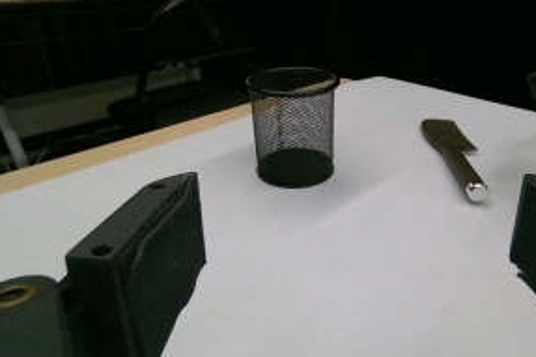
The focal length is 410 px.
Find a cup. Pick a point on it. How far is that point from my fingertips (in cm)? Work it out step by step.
Where the fingertips would meet: at (366, 203), depth ≈ 11.2 cm
Cup: at (294, 128), depth ≈ 37.6 cm
Ahead = object depth - fingertip depth = 37.6 - 11.2 = 26.4 cm
Right of the fingertips ≈ -4.3 cm
Down from the fingertips ≈ -6.5 cm
Distance = √(ahead² + right² + down²) = √(26.4² + (-4.3)² + (-6.5)²) = 27.5 cm
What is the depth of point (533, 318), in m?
0.268
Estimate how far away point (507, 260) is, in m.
0.317
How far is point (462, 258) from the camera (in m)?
0.320
